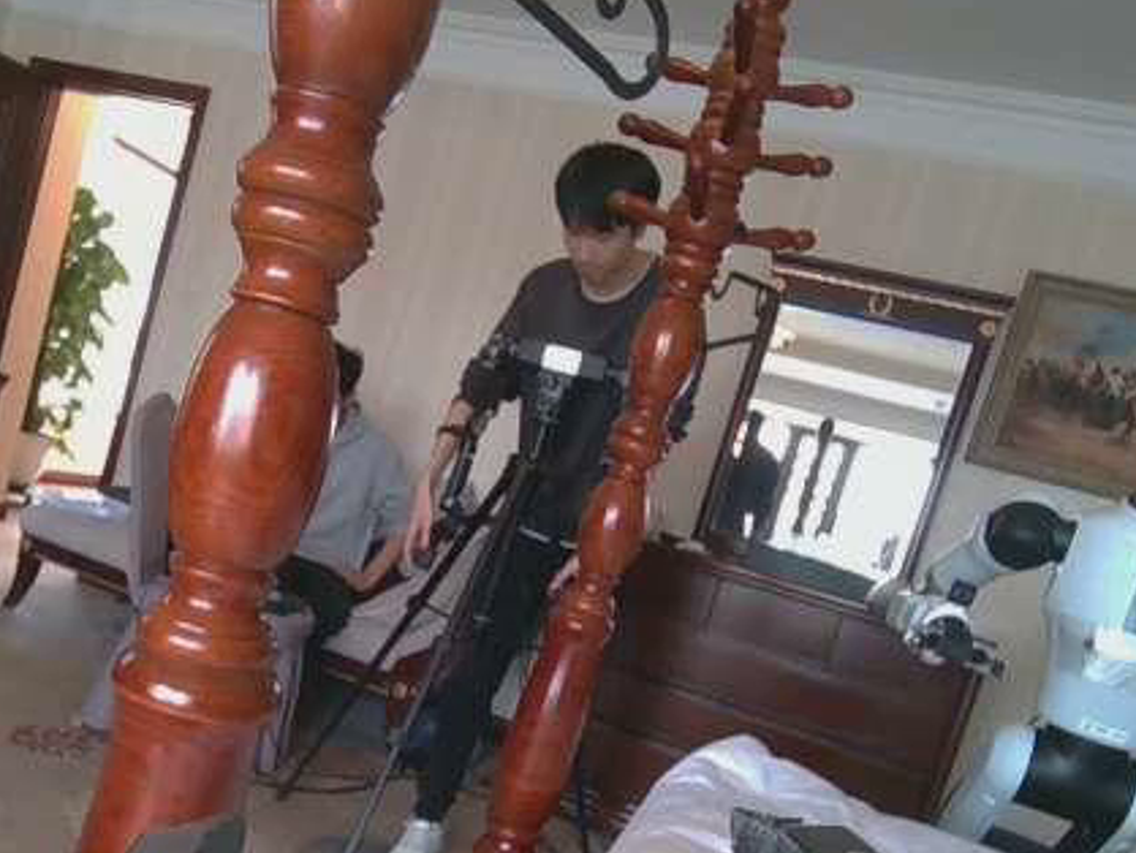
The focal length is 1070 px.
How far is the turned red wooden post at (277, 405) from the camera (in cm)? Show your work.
Real size ≈ 7.1 cm
Endpoints: (191, 386), (332, 418)
Apparent size = √((332 - 191)² + (418 - 386)²) = 145 px
Distance = focal length × real size / apparent size = 1070 × 7.1 / 145 = 52.4 cm
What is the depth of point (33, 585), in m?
4.18
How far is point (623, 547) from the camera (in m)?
1.36
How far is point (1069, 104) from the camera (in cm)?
323.9
